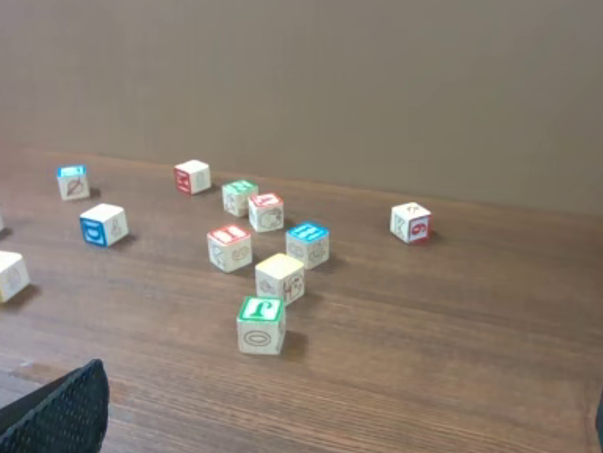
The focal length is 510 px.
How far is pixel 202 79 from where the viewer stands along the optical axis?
65.2 cm

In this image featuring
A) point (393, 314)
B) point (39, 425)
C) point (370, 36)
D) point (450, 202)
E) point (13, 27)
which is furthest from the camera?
point (13, 27)

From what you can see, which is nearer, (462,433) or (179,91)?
(462,433)

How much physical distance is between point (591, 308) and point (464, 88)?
270mm

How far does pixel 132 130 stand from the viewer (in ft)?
2.38

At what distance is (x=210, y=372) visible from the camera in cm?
36.0

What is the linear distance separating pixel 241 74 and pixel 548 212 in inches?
16.02

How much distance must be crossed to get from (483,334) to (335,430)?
14.6 cm

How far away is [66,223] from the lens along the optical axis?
56.4 centimetres

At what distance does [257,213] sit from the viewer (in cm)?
53.6

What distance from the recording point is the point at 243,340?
37.3cm

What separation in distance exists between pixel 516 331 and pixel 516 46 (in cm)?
30.6

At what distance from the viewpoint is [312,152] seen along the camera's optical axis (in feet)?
2.12

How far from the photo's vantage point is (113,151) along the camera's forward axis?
2.461 ft

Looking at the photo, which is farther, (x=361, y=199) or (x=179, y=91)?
(x=179, y=91)

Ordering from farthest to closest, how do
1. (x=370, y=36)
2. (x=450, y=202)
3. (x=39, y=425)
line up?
(x=450, y=202), (x=370, y=36), (x=39, y=425)

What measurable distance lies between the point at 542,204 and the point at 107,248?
0.48 meters

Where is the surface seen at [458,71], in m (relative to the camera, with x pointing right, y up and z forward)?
(0.174, 0.172, 0.543)

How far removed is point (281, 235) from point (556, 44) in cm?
35.0

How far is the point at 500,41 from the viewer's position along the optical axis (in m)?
0.51

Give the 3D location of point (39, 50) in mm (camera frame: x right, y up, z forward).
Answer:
(-351, 238, 713)

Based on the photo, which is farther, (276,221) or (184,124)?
(184,124)

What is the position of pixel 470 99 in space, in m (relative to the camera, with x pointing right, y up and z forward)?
(0.191, 0.143, 0.551)
